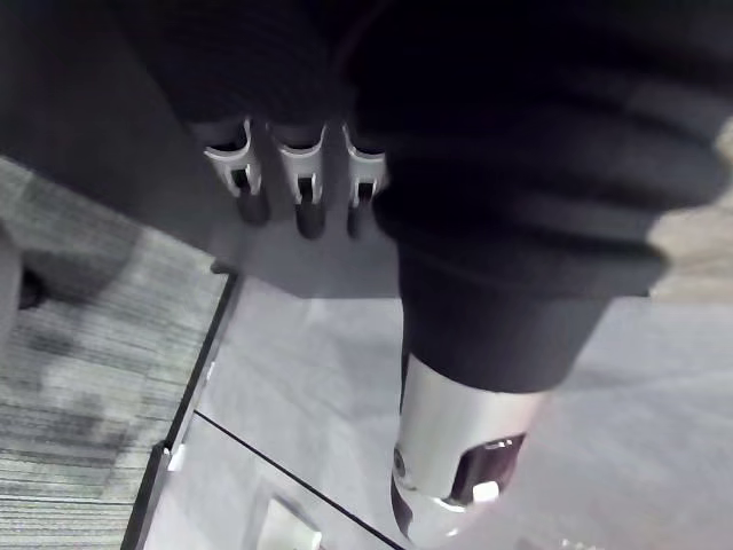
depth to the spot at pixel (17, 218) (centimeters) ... 47
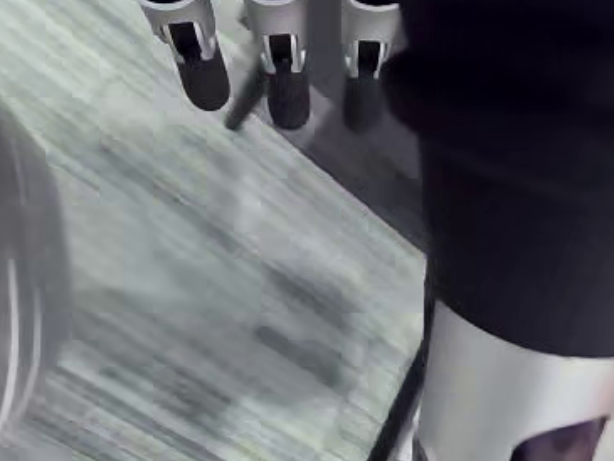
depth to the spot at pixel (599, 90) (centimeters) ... 4
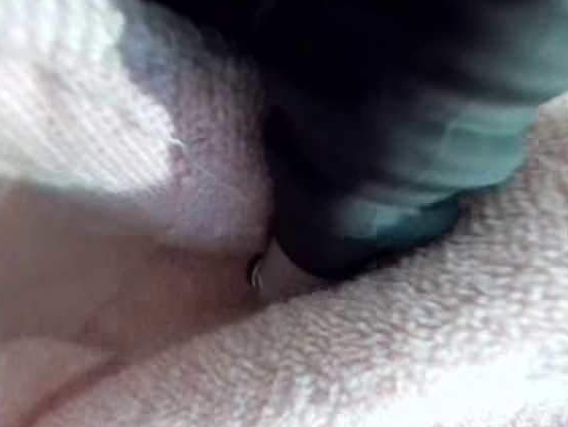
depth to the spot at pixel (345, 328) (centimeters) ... 9
